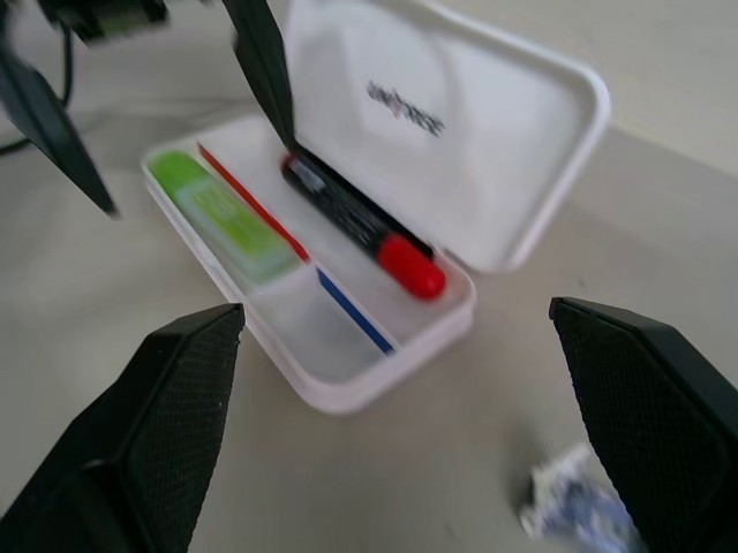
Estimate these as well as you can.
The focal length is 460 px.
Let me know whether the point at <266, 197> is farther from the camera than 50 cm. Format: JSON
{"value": false}
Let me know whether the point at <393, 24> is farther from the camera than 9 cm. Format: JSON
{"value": true}
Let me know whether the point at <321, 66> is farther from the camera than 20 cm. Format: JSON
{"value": true}
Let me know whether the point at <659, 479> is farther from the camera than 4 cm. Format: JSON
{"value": true}
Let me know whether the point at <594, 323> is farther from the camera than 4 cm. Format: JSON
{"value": true}
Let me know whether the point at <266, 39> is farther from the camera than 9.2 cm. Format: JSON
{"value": true}
